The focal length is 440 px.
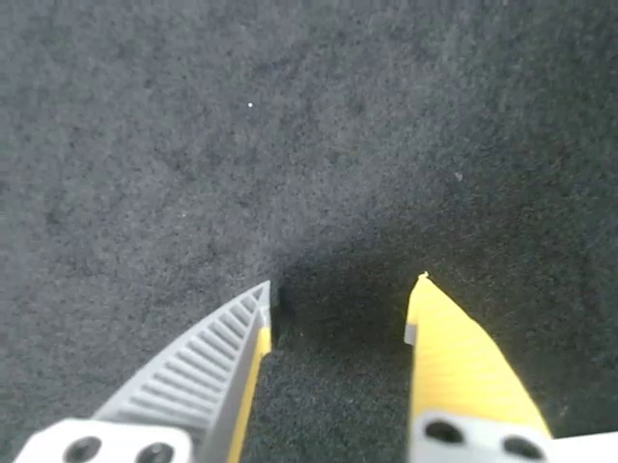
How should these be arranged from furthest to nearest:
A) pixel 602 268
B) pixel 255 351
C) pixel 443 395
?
pixel 602 268
pixel 255 351
pixel 443 395

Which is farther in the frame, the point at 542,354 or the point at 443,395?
the point at 542,354

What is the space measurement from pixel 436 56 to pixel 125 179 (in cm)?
8.9

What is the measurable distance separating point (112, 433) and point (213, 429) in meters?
0.017

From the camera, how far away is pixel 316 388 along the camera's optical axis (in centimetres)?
13.9

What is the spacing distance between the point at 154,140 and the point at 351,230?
5.9 centimetres

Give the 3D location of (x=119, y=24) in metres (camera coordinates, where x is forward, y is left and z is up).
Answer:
(0.111, 0.045, 0.051)

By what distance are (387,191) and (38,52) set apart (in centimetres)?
9.8

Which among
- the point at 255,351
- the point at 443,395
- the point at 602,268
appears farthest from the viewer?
the point at 602,268

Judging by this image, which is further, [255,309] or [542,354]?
[542,354]

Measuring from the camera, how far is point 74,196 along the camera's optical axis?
123mm

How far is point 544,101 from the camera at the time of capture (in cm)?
11.5

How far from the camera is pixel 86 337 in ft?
0.443

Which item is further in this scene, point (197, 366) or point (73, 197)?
point (73, 197)

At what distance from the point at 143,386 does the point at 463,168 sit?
9.5 cm

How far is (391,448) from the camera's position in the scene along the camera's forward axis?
14.4 cm

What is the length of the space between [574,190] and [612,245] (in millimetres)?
21

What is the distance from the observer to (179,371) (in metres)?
0.090

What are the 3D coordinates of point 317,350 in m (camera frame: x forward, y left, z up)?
(0.135, -0.006, -0.038)

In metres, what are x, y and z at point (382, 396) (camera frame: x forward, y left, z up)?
(0.139, -0.027, -0.054)

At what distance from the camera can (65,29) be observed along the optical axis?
111mm

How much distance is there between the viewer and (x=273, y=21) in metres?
0.110

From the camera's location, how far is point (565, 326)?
13.2cm
